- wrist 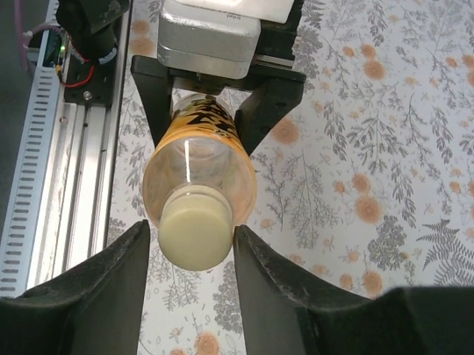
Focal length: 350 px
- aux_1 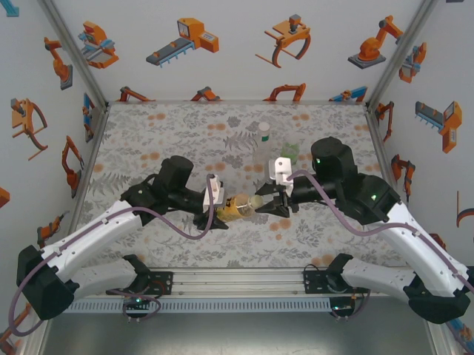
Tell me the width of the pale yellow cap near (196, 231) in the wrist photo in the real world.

Around 29 mm, I'd say.

